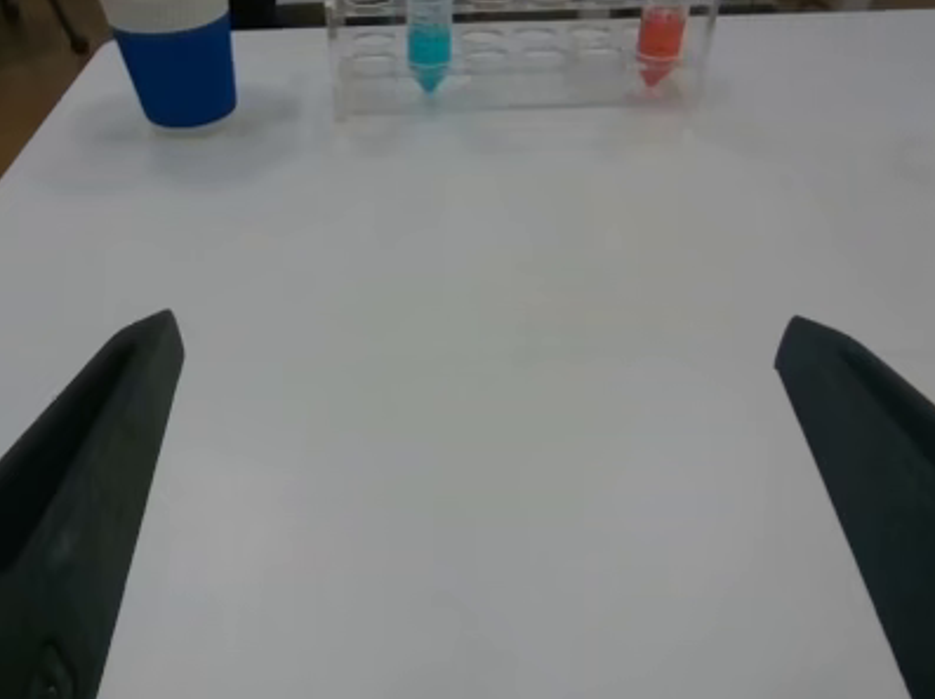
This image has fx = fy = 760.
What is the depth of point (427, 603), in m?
0.25
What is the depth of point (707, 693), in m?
0.22
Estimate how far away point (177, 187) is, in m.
0.44
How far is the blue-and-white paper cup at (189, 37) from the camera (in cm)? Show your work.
Physical size ≈ 6.4 cm
Edge pixels: (117, 42), (230, 35)
Size in pixels = √((230 - 117)² + (42 - 35)²) = 113 px
Distance from the camera = focal length · physical size / size in pixels = 760 · 6.4 / 113 = 43.0 cm
